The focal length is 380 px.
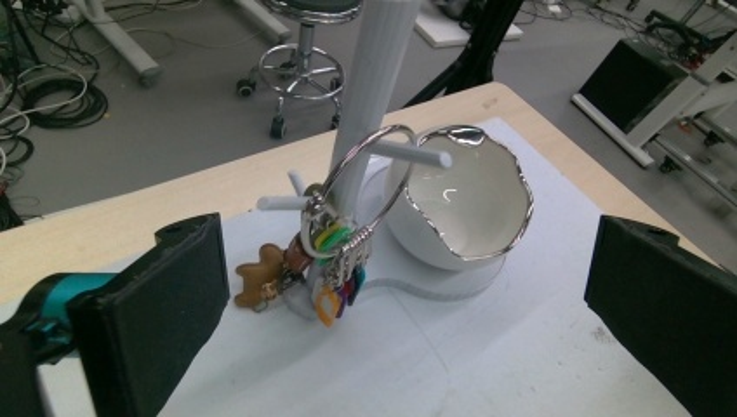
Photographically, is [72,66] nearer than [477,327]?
No

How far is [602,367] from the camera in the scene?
0.356 metres

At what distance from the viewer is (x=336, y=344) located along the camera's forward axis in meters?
0.311

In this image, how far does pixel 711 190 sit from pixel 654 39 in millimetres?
1580

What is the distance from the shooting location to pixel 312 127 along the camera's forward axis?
54.98 inches

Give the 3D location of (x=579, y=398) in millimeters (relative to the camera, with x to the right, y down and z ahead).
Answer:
(187, 169, 332)

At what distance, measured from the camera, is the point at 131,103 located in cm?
126.8

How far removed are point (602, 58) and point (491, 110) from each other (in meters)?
2.293

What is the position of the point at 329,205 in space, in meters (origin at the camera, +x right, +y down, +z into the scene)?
(-0.023, -0.002, 0.218)

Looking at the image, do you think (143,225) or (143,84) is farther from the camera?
(143,84)

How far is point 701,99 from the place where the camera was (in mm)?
1577

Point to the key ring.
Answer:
(365, 186)

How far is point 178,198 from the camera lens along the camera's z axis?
1.243ft

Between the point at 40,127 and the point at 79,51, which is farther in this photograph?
the point at 79,51

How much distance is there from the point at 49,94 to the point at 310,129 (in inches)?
32.70

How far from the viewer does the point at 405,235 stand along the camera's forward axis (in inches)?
12.91

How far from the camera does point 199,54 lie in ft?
4.902

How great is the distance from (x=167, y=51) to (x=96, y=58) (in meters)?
0.238
